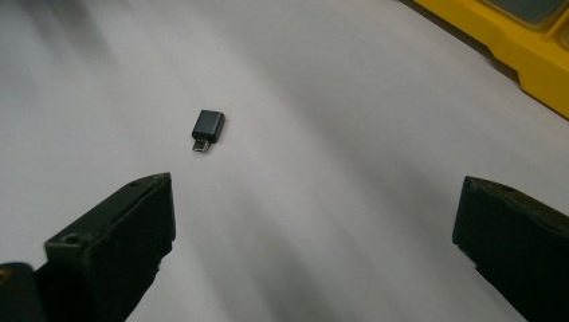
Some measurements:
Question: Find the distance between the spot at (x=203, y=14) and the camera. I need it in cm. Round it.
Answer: about 24 cm

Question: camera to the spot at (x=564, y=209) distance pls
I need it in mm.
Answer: about 144 mm

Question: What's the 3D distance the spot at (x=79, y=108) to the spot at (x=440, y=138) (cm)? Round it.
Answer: about 23 cm

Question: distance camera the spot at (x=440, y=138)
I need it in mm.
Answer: about 167 mm

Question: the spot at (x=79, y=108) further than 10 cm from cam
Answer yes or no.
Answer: yes

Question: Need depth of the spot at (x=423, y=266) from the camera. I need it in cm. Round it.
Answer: about 14 cm

